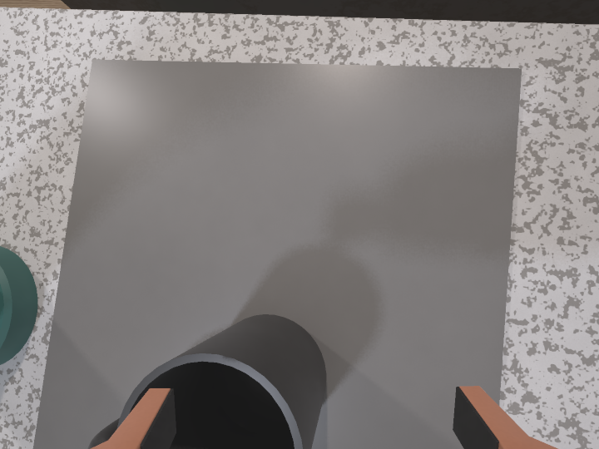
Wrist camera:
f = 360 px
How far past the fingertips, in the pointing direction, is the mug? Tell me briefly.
10.8 cm from the fingertips.
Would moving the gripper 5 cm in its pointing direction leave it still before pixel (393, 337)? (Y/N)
Y.
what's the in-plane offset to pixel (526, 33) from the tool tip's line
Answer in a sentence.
Move 13.6 cm to the right and 15.0 cm up to align with pixel (526, 33).
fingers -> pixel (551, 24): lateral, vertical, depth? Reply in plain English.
Should be 15.1 cm to the right, 15.5 cm up and 14.0 cm forward.
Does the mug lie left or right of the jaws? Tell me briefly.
Left, that's it.
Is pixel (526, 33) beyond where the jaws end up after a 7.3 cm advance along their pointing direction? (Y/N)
Y.
